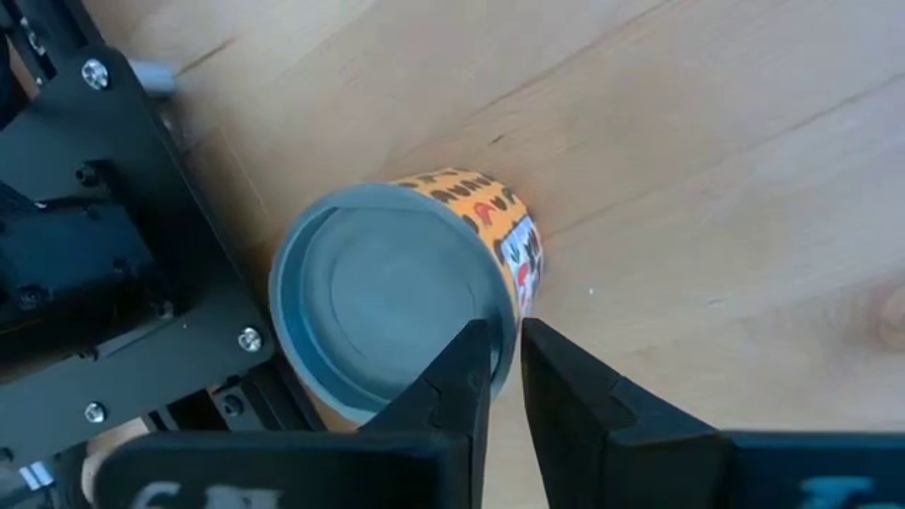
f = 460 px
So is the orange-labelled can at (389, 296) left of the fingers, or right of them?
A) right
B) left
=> B)
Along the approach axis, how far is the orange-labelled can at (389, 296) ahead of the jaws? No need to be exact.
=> 15 mm
